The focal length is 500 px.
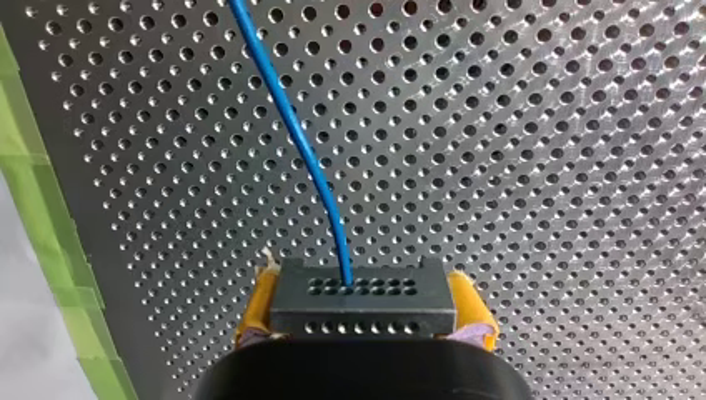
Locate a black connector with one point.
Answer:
[362,309]

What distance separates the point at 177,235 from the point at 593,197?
0.319 metres

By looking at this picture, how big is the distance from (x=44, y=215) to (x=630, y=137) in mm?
435

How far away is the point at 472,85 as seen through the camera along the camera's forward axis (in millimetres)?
323

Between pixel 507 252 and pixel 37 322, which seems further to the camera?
pixel 37 322

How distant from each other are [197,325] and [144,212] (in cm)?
12.5

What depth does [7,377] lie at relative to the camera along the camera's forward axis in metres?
0.514

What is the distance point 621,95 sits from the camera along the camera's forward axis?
323mm

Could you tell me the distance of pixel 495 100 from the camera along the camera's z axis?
0.328m

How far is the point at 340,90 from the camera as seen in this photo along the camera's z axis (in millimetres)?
328

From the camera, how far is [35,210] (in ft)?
1.285

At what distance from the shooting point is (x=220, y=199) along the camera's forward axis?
379mm

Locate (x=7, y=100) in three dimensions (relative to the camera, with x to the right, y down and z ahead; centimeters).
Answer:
(-23.6, -7.7, 34.1)

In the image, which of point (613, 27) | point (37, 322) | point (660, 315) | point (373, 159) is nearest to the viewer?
point (613, 27)

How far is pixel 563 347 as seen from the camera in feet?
1.491

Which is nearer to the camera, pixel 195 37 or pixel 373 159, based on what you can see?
pixel 195 37

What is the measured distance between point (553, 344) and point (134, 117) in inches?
15.45

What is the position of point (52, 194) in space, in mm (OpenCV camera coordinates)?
(-230, -15, 382)

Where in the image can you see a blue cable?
[290,125]
